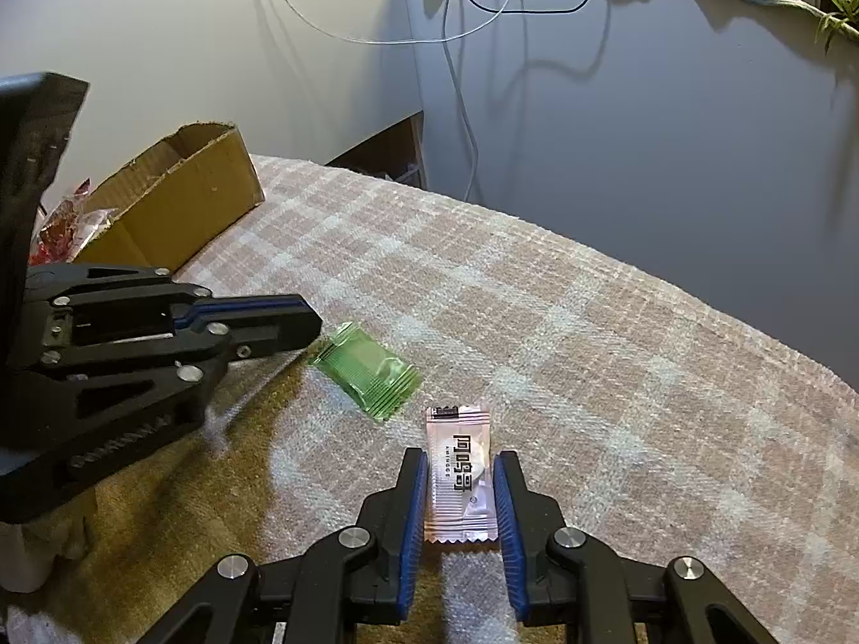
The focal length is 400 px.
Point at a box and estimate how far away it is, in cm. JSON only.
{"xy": [189, 185], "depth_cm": 19.4}
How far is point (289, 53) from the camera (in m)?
0.388
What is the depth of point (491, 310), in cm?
16.9
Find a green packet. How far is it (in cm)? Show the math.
Location: (364, 369)
Opposite edges: (347, 393), (385, 347)
Apparent span = sqrt((385 - 347)^2 + (393 - 347)^2) = 60 px
Actual span ≈ 2.4 cm
Distance = focal length * actual span / apparent span = 400 * 2.4 / 60 = 16.0 cm
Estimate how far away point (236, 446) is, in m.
0.142
